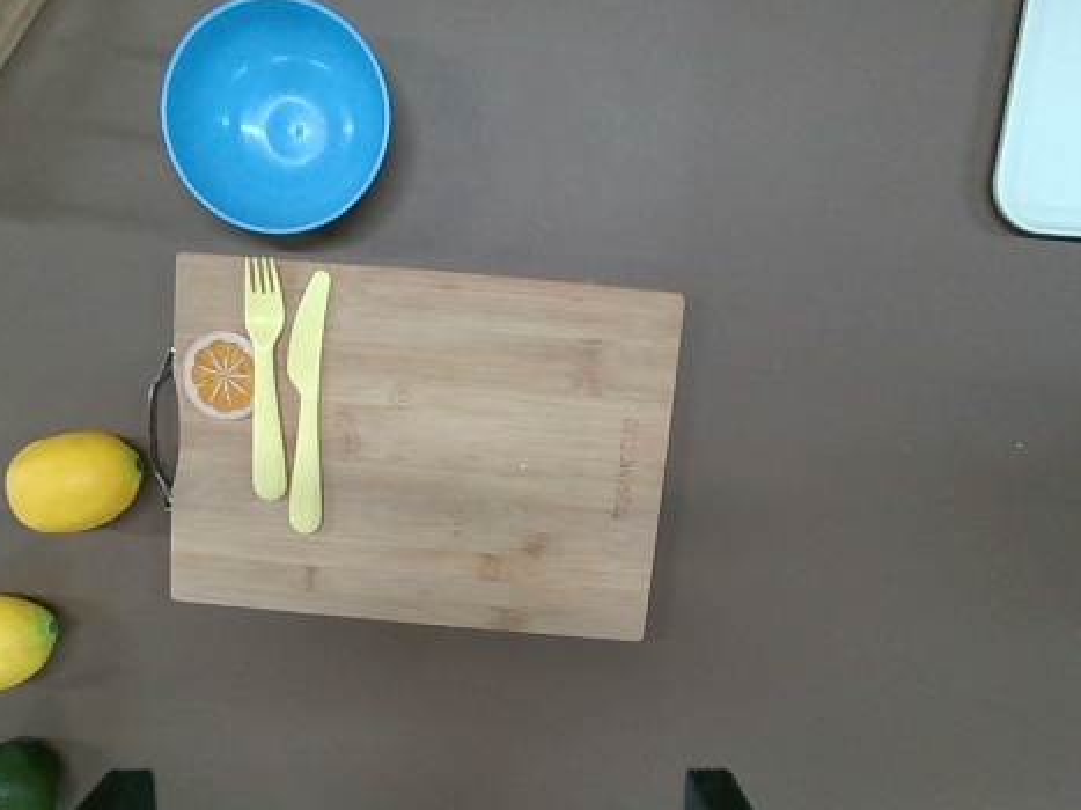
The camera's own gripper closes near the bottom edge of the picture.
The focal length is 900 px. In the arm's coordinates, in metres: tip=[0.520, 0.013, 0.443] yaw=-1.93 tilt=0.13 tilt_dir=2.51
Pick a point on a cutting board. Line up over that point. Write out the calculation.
Cutting board: pixel (475, 454)
Going straight down, the gripper lands at: (487, 401)
Gap right in the image ≈ -0.008 m
Gap up in the image ≈ -0.036 m
Image right, in the arm's axes = (cos(yaw), sin(yaw)) = (cos(-1.93), sin(-1.93)) = (-0.352, -0.936)
Image up, in the arm's axes = (-sin(yaw), cos(yaw)) = (0.936, -0.352)
Move = gap right × image right + gap up × image up = -0.008 × (-0.352, -0.936) + (-0.036) × (0.936, -0.352) = (-0.031, 0.020) m
Goal = tip + move = (0.520, 0.013) + (-0.031, 0.020) = (0.489, 0.033) m
Length of the move = √((-0.031)² + 0.020²) = 0.037 m
Lined up to begin with (within 0.02 m)? 0.037 ≥ 0.02, so no
